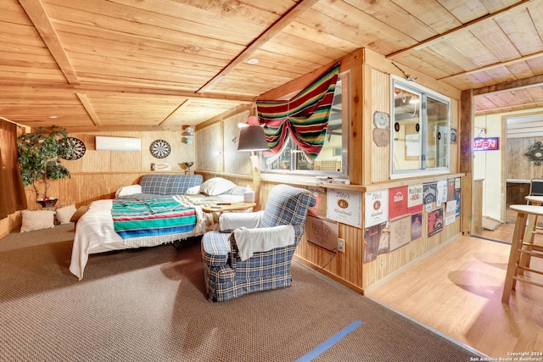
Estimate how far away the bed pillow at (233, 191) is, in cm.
421.9
